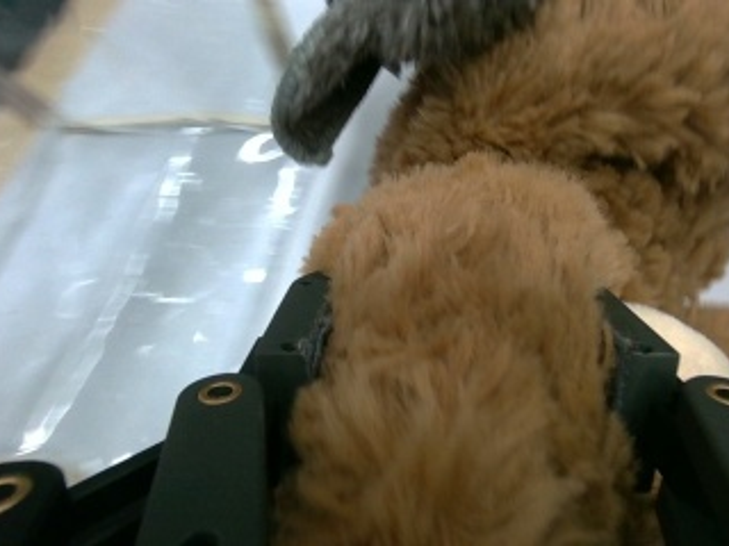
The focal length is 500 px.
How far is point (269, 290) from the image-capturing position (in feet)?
0.858

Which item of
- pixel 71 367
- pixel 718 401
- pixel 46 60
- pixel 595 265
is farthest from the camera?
pixel 46 60

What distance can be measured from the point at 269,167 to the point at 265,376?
0.785 feet

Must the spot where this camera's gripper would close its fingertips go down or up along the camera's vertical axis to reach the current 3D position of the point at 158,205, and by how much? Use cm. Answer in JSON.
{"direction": "up", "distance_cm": 4.8}

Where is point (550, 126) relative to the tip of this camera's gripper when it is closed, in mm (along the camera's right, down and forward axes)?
(36, -50, 28)

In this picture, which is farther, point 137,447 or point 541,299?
point 137,447

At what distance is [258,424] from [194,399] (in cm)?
1.2

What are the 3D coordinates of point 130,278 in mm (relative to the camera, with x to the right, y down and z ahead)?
(-131, 3, 287)

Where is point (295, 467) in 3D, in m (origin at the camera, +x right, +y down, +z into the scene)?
(-0.011, 0.030, 0.077)

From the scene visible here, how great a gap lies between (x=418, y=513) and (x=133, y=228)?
11.04 inches

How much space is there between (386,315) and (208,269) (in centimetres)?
21.1

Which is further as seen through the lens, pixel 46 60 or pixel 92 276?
pixel 46 60

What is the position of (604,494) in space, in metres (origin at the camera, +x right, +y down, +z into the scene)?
(0.037, 0.034, 0.073)

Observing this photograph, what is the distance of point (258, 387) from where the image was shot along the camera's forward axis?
0.072 m

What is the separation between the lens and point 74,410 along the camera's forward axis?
0.850 feet

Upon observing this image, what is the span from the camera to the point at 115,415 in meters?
0.252

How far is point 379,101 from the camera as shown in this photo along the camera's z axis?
0.299m

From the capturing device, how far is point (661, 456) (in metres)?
0.072

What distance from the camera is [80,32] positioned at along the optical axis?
41.6cm

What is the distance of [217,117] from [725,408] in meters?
0.320

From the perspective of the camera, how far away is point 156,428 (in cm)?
24.3

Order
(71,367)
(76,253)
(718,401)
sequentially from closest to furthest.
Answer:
(718,401), (71,367), (76,253)

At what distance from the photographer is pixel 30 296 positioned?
0.301 metres

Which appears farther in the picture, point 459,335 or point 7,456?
point 7,456

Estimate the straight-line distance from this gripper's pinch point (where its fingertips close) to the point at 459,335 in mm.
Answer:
32

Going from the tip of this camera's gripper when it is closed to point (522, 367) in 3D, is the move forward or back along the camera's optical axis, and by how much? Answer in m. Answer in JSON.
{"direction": "back", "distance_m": 0.035}

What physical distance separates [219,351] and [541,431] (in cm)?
20.5
